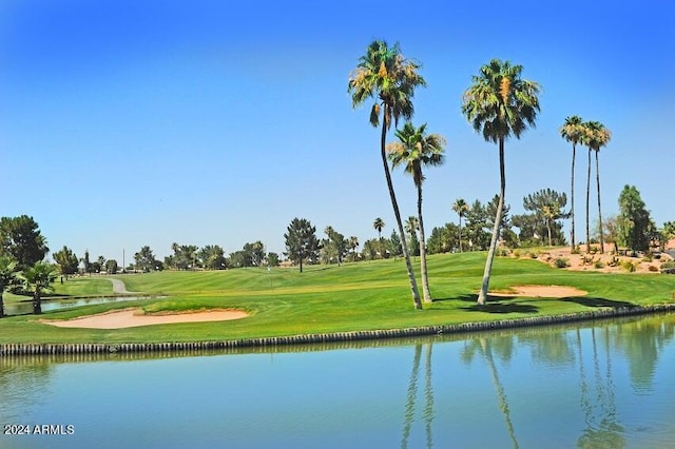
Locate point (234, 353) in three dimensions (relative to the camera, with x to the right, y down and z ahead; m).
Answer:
(-4.98, 6.26, 31.22)

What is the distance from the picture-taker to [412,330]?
35.6 metres

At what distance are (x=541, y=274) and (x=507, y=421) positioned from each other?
48.0 meters

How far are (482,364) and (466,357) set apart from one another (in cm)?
185

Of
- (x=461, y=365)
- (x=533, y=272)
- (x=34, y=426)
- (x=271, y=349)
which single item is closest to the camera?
(x=34, y=426)

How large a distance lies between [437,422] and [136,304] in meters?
40.5

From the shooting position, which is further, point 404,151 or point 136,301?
point 136,301

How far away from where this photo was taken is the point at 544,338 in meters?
33.1

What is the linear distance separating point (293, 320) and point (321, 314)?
2373 mm

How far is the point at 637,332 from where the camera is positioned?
3488 cm

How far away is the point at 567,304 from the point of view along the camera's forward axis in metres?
45.2

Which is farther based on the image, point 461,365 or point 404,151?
point 404,151

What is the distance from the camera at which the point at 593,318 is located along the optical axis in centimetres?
4188

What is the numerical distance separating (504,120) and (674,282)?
25621 mm

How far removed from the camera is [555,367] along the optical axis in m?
24.6

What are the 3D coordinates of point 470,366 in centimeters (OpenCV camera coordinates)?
(529, 563, 2556)

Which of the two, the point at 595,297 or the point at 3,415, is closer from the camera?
the point at 3,415

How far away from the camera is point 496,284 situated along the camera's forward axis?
2162 inches

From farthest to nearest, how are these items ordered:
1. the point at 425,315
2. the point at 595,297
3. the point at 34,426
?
the point at 595,297 > the point at 425,315 > the point at 34,426

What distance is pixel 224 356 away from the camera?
30.3 metres

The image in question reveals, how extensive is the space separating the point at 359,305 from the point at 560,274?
25673mm

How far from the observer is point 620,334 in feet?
112

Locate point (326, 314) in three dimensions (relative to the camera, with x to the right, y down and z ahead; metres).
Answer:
(-0.73, 5.92, 42.28)
